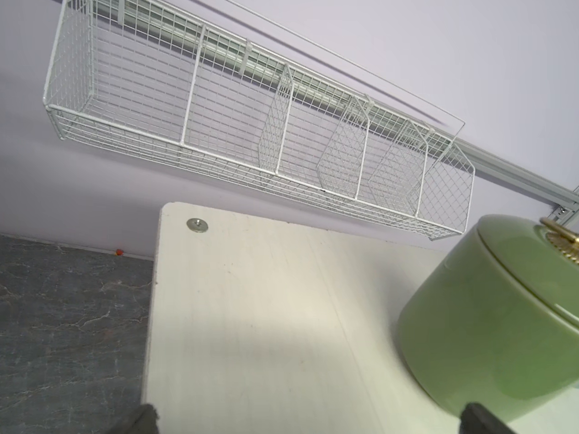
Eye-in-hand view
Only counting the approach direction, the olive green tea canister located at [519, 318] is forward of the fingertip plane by 3.8cm.
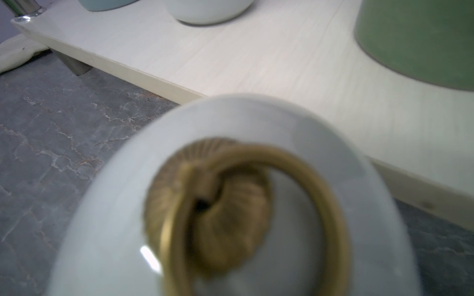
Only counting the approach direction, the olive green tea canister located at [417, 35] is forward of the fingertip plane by 1.1cm.
